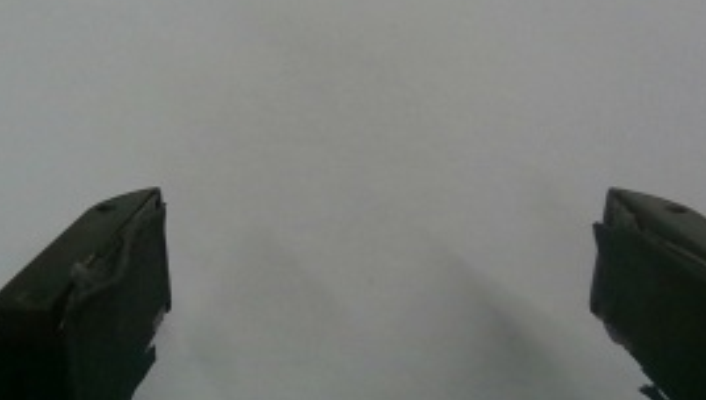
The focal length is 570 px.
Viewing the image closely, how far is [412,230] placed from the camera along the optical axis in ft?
0.431

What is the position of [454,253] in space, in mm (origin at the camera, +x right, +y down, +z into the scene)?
(23, 12, 130)

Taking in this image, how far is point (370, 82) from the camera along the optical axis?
0.148m

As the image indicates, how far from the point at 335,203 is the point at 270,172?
0.056 ft

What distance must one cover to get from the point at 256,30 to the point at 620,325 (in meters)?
0.111

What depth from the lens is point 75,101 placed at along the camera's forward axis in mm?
134

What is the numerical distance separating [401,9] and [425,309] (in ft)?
0.282

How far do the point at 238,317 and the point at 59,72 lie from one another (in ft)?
0.250

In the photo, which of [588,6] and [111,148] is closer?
[111,148]

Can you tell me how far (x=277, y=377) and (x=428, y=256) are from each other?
0.138ft

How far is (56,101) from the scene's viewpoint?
13.3 cm

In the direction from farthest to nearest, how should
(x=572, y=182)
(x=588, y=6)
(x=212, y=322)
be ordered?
(x=588, y=6) > (x=572, y=182) > (x=212, y=322)

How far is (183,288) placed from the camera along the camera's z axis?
4.64 inches

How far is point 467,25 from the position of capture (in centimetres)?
16.2

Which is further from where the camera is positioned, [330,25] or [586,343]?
[330,25]

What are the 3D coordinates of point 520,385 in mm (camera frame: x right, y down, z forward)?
(34, 38, 120)

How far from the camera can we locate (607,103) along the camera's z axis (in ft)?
0.513

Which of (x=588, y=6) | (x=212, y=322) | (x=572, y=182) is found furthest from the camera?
(x=588, y=6)

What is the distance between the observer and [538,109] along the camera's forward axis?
15.2 centimetres

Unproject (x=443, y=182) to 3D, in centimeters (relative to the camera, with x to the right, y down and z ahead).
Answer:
(2.2, -0.4, 13.8)

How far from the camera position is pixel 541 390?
120 mm

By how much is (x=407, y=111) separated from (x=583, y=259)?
55mm

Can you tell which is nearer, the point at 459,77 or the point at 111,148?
the point at 111,148
